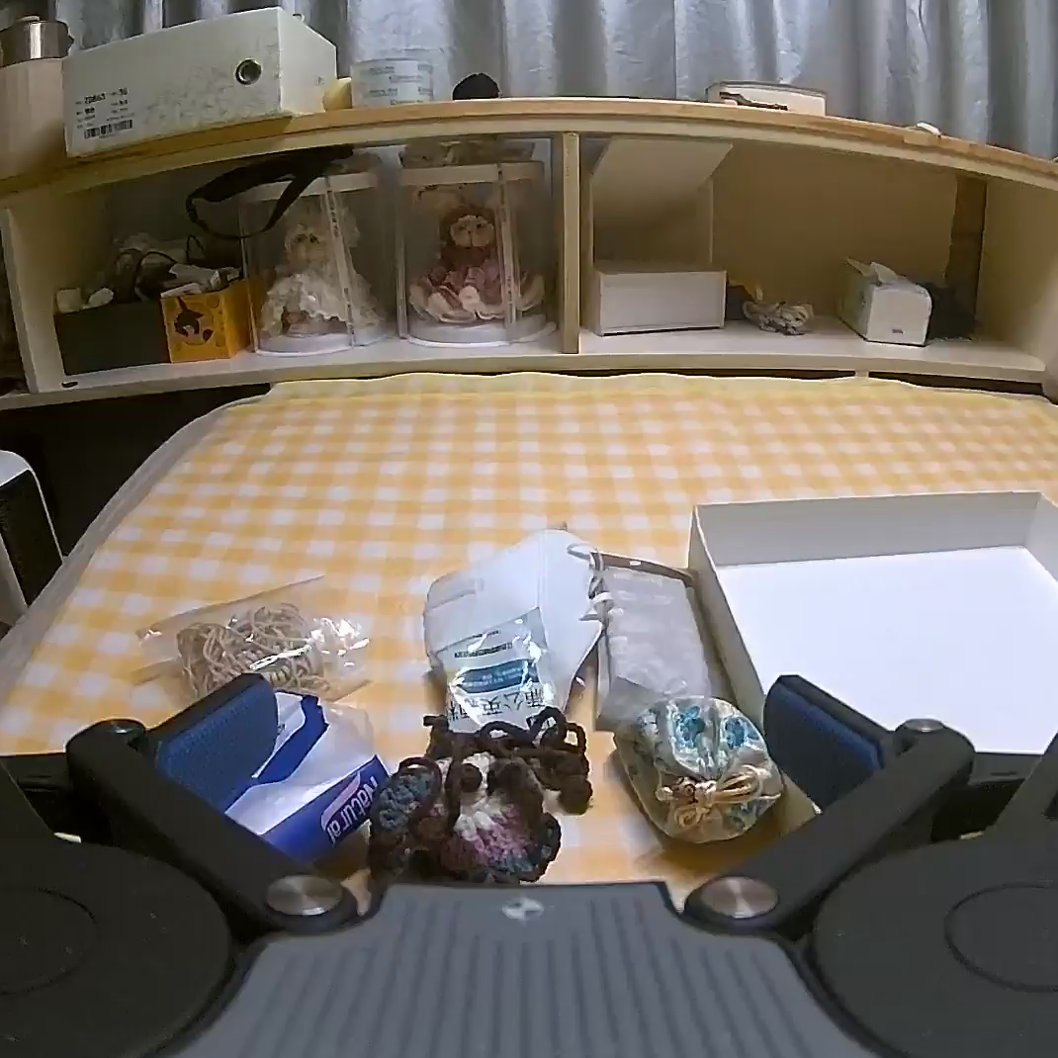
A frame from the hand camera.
How wide should I open the fingers to get around the packaged face mask @ (513, 624)? Give it in centimetres. -> I'd say 10.4 centimeters.
What's the camera depth reading for the packaged face mask @ (513, 624)? Give it in centimetres. -> Approximately 42.1 centimeters.
